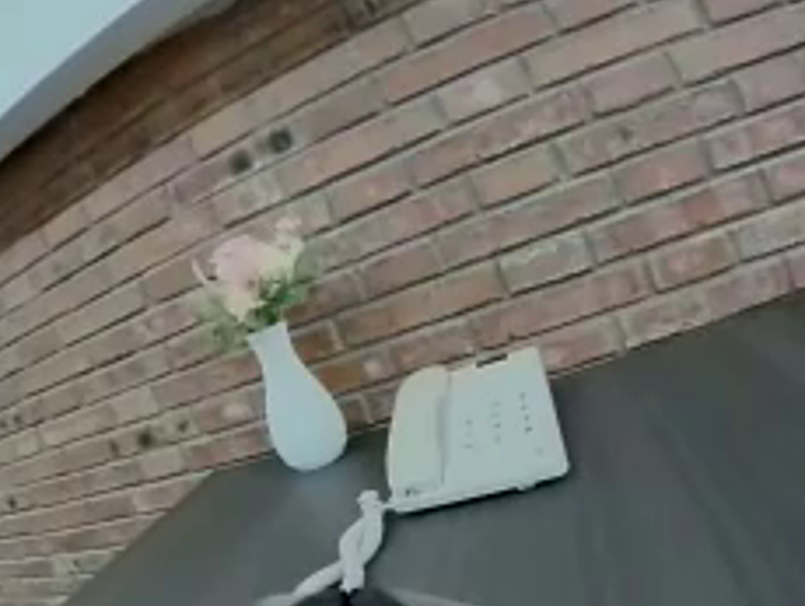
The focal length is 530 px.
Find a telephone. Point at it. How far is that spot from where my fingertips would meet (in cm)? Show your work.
Where the fingertips would meet: at (323, 588), depth ≈ 10.7 cm
Telephone: at (474, 429), depth ≈ 53.6 cm
Ahead = object depth − fingertip depth = 53.6 − 10.7 = 42.9 cm
Right of the fingertips ≈ 12.9 cm
Down from the fingertips ≈ 4.0 cm
Total distance = √(ahead² + right² + down²) = √(42.9² + 12.9² + 4.0²) = 45.0 cm
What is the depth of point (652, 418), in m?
0.483
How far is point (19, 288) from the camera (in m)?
0.976
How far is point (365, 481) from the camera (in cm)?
62.9
